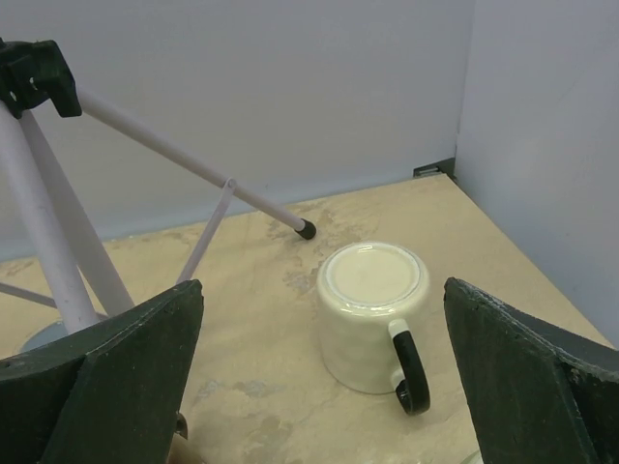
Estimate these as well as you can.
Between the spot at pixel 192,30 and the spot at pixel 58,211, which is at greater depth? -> spot at pixel 192,30
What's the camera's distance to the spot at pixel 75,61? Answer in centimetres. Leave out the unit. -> 44
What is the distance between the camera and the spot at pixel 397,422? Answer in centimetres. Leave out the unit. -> 30
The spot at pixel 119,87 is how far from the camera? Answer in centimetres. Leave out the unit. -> 46
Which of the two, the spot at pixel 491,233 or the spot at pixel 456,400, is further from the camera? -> spot at pixel 491,233
